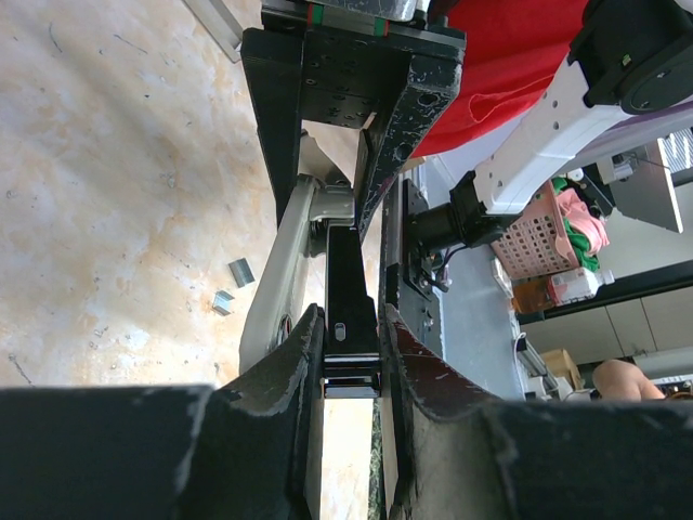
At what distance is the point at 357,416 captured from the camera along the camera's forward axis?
1.262 ft

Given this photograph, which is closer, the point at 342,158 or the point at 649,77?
the point at 649,77

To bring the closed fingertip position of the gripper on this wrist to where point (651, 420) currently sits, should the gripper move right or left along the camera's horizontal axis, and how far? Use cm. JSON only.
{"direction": "right", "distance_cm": 2.2}

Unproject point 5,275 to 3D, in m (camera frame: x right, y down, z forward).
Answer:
(-0.157, 0.007, 0.190)

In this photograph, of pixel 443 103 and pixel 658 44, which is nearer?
pixel 443 103

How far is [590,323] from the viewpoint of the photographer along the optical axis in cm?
378.1

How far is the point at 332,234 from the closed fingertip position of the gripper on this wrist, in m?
0.04

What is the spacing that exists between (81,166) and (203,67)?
0.16 meters

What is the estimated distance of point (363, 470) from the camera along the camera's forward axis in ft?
1.20

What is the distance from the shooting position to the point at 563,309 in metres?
3.92

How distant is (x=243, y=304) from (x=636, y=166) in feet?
3.53

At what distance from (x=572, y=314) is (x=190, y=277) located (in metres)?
4.21

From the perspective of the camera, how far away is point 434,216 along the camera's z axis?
1.950ft

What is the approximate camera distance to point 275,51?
15.2 centimetres

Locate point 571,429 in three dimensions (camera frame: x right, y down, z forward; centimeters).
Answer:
(1.7, 1.3, 3.2)

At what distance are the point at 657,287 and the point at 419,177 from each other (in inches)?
148.36

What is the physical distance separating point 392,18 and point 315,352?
0.400 feet

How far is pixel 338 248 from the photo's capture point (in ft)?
0.55

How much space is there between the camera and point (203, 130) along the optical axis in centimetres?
32.7

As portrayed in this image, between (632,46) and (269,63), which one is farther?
(632,46)

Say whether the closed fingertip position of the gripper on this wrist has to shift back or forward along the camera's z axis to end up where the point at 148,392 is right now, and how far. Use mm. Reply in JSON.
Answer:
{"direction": "back", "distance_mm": 114}

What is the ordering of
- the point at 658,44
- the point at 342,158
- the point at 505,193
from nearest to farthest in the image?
the point at 658,44, the point at 505,193, the point at 342,158

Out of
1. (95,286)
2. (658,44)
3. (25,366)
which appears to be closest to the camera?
(25,366)

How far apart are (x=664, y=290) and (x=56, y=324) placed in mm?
4341

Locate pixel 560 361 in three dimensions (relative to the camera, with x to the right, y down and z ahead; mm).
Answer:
(1751, 844, 3532)

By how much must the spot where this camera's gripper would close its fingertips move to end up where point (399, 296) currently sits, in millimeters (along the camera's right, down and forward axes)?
(57, 25, 375)

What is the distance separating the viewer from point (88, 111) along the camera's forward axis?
0.816 ft
